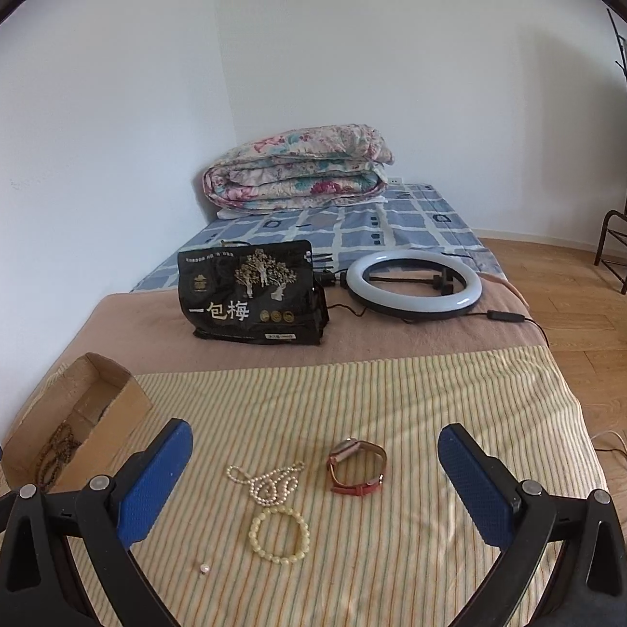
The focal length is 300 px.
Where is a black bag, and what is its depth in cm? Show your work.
Position in the image: (255, 294)
Edge pixels: (248, 245), (256, 343)
Span in the image = sqrt((256 - 248)**2 + (343 - 245)**2) = 98 px
Real span ~ 14.9 cm
Depth = focal length * real span / span in the image = 300 * 14.9 / 98 = 45.6 cm
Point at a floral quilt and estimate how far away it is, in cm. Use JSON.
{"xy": [322, 166], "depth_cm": 97.3}
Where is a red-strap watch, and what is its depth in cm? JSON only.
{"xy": [351, 445], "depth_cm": 28.2}
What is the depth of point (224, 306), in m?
0.449
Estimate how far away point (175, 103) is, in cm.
81.2
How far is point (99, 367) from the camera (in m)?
0.408
